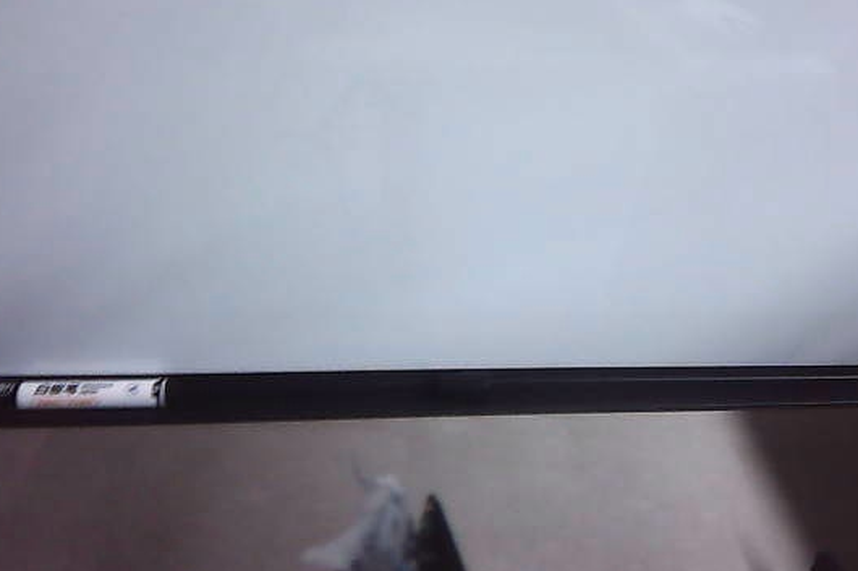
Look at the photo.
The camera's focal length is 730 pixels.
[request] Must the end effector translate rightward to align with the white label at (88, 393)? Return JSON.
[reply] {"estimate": false}
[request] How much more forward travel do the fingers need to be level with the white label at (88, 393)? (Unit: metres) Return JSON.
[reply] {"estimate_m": 0.245}
